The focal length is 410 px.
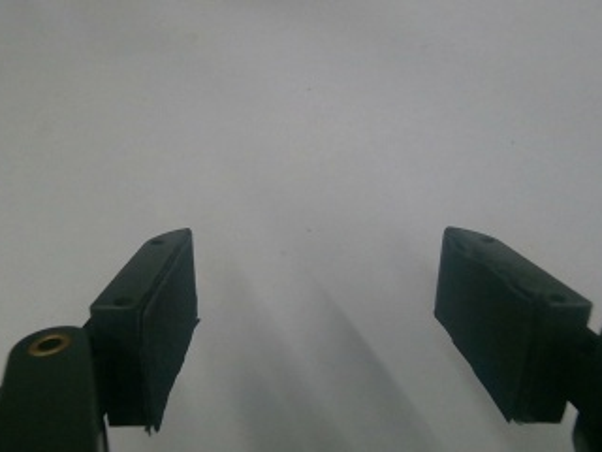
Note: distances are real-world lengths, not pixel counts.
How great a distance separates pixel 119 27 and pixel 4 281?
0.477 feet

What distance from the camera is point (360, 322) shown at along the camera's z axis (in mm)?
133

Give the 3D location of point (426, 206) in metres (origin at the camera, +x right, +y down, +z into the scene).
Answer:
(0.048, -0.008, 0.160)

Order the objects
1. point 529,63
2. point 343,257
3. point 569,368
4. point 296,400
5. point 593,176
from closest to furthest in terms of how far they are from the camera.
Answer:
point 569,368, point 296,400, point 343,257, point 593,176, point 529,63

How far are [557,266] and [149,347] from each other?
0.143 meters

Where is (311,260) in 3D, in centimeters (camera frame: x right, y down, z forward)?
(0.3, 1.2, 14.4)

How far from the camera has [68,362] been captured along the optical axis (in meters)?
0.057

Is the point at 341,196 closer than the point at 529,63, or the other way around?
the point at 341,196

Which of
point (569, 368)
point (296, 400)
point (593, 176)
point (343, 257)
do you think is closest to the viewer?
point (569, 368)

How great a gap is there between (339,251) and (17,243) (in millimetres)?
115

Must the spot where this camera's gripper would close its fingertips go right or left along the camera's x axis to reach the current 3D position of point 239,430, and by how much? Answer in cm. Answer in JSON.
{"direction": "left", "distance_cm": 2.1}

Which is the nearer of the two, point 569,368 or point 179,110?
point 569,368

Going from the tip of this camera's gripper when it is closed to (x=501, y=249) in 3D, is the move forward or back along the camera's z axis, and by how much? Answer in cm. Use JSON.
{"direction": "back", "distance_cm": 2.8}

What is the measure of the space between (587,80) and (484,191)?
0.326ft

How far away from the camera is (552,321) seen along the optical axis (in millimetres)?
66

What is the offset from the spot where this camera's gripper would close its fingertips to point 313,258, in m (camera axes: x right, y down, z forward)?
(0.001, 0.005, 0.032)

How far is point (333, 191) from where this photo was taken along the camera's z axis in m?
0.161

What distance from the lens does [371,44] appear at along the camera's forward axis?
213 mm

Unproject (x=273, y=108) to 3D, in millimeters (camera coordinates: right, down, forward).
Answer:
(-12, -53, 183)

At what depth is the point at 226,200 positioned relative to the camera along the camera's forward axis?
0.510 ft

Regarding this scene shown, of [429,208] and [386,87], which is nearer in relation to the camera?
[429,208]

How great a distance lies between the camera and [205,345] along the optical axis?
0.126 metres

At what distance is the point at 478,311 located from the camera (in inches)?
3.21

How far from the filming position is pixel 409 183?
0.541ft

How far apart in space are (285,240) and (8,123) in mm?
132

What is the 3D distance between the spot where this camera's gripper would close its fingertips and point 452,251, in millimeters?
37

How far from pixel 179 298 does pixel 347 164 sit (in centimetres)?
10.5
